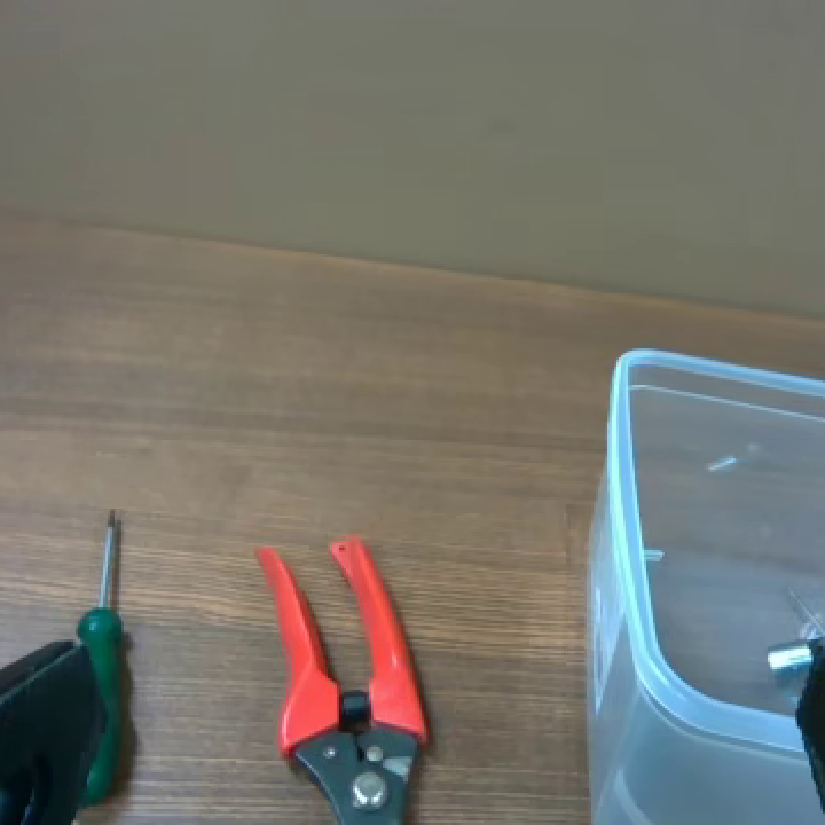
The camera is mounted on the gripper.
From the fingertips, the distance to the green-handled screwdriver comes to 0.228 m.
